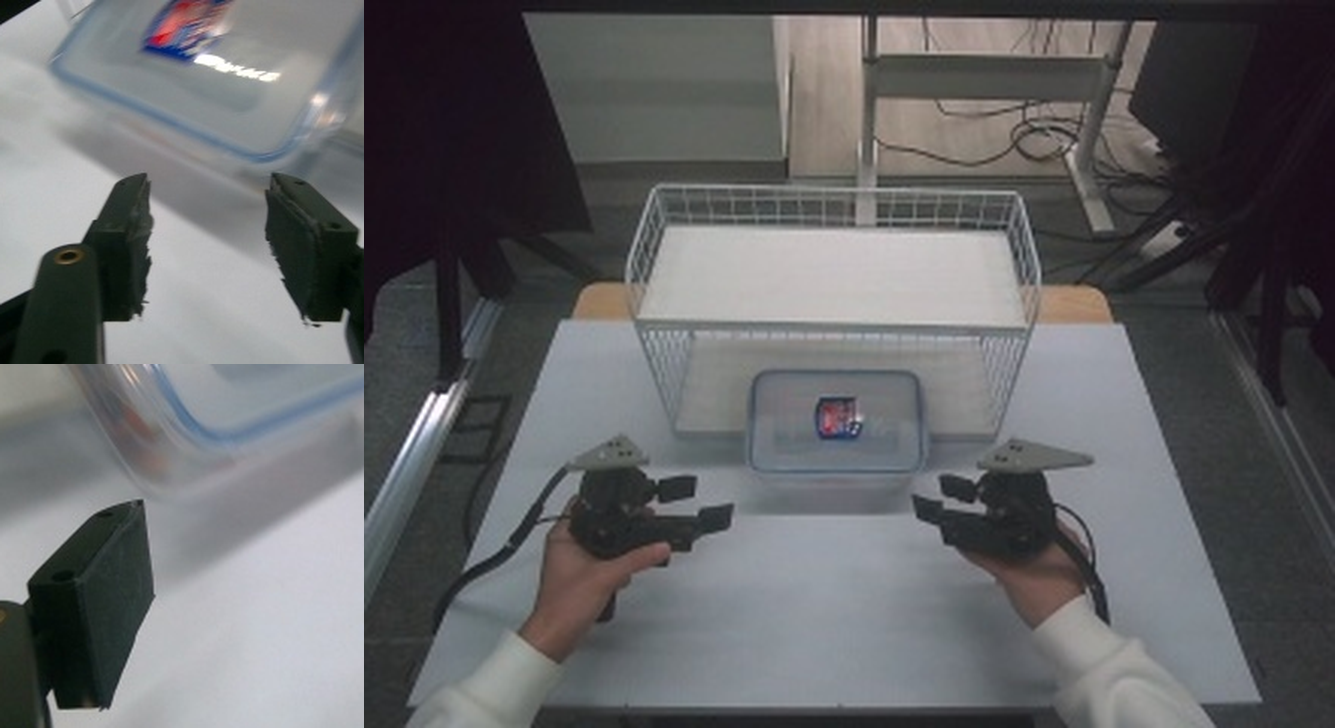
distance from camera to the box located at column 233, row 371? [centimeters]
Approx. 16.7cm
Depth reading at point column 128, row 722? [centimeters]
Approx. 15.9cm
Which is at a greater distance from the camera, point column 251, row 480 or point column 223, row 607?
Point column 251, row 480
How long would a straight line from point column 251, row 480 to the box located at column 233, row 371 be? [centimeters]
Approx. 7.9cm
What's the distance to point column 9, row 530 from the camera position? [centimeters]
Approx. 19.0cm
